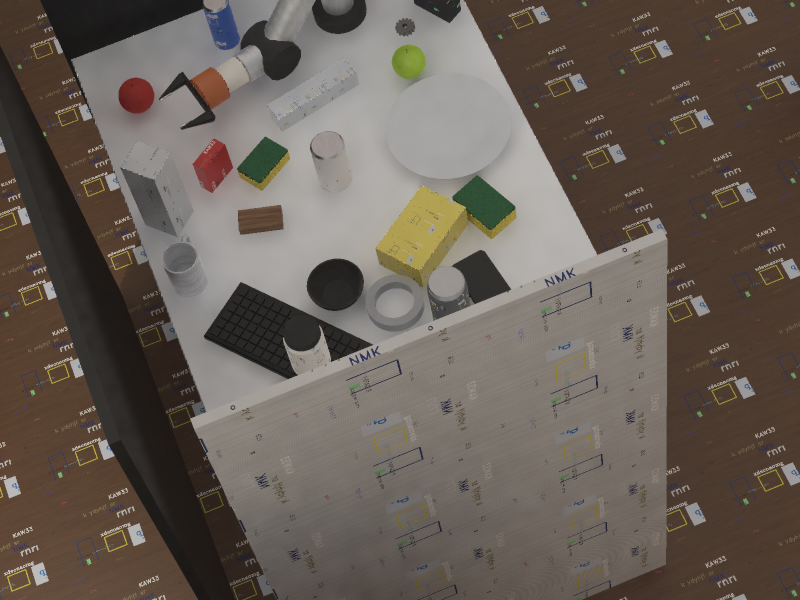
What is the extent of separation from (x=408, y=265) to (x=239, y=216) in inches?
14.42

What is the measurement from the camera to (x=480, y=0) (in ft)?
17.072

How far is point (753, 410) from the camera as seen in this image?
4.553 metres

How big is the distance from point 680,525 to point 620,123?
108.4cm

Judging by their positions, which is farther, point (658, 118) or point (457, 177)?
point (658, 118)

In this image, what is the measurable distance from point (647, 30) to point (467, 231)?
4.971 ft

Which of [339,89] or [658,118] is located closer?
[339,89]

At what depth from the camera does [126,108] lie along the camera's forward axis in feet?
13.021

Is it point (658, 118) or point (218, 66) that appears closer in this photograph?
point (218, 66)

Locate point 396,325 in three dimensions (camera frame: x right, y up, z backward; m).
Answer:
(-0.006, -0.047, -3.675)

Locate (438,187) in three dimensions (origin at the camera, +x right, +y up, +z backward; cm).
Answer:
(7.4, 21.7, -383.7)

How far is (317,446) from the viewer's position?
3305 millimetres

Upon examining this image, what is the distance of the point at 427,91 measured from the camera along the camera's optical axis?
393.4 centimetres

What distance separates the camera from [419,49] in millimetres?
3935

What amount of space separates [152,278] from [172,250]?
1176mm

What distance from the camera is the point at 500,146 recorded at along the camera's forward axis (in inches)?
151.44

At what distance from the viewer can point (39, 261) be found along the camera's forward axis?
4.971m
